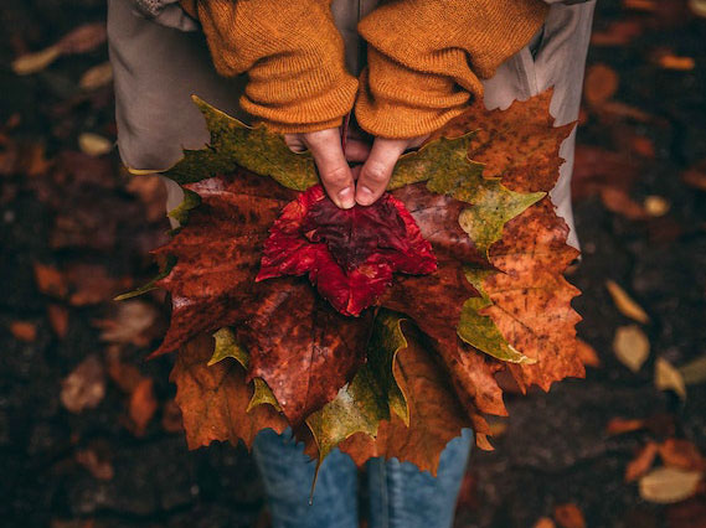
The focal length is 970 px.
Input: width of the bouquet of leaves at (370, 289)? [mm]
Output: Maybe 293 millimetres.
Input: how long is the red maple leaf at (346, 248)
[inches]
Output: Roughly 4.7 inches at its longest.
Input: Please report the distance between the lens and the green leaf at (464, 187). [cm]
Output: It's about 68.3 centimetres away.
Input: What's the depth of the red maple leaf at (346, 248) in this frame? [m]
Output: 0.685 metres.
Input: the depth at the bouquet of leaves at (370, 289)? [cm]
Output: 67.4 centimetres from the camera.
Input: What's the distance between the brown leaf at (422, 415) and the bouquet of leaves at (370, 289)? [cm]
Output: 11.3 centimetres
